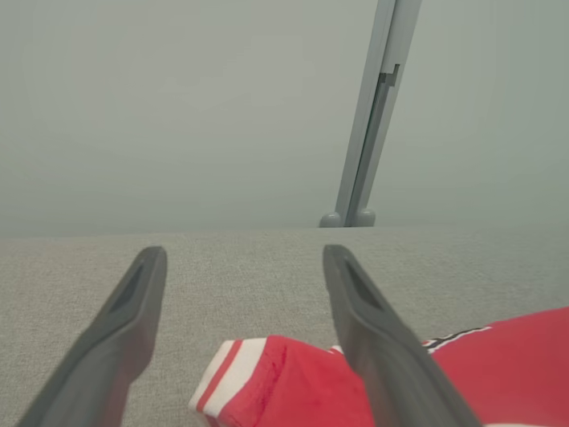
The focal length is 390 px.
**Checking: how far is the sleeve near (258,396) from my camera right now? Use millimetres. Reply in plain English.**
I'd estimate 162 mm.

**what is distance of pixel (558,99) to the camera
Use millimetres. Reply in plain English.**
The camera is 777 mm from pixel (558,99).

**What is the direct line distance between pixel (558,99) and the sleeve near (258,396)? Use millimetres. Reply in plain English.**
About 858 mm apart.

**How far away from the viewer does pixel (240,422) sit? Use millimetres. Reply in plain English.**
The camera is 153 mm from pixel (240,422).

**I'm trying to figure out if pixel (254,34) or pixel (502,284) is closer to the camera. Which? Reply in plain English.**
The closer one is pixel (502,284).

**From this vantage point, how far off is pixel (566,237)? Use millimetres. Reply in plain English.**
It's 484 mm away.

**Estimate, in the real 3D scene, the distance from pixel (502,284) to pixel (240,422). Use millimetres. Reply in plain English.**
Somewhere around 291 mm.

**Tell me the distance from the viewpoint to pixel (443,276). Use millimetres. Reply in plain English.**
It's 358 mm away.

